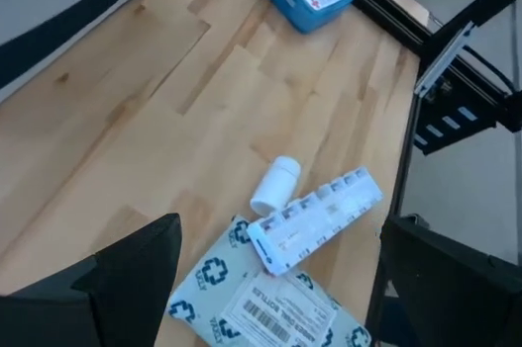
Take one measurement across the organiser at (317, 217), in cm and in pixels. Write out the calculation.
Real size ~ 5.5 cm
Edge pixels: (305, 195), (328, 239)
Apparent size = sqrt((328 - 305)**2 + (239 - 195)**2) = 50 px
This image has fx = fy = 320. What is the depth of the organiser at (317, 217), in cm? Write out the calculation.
Depth = focal length * real size / apparent size = 320 * 5.5 / 50 = 35.2 cm
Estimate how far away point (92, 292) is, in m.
0.058
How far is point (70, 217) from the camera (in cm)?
30.8
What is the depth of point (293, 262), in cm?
30.9
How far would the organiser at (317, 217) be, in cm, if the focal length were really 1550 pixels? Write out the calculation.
Depth = focal length * real size / apparent size = 1550 * 5.5 / 50 = 170.5 cm
